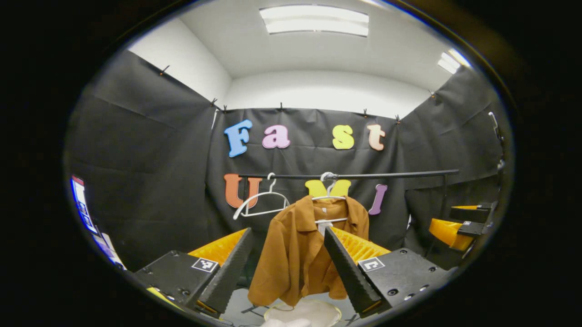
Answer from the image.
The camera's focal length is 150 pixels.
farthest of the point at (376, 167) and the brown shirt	the point at (376, 167)
